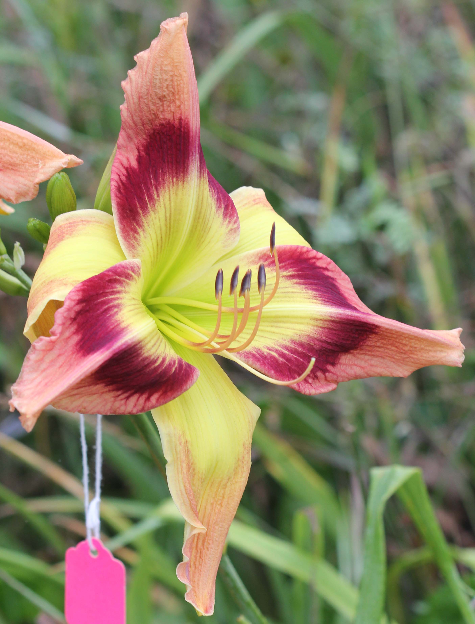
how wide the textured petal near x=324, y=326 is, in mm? 39 millimetres
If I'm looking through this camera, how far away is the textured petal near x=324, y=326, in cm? 26 centimetres.
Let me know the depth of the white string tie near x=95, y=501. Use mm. Estimated at 273 millimetres.
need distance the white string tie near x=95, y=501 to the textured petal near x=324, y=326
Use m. Roughly 0.09 metres.
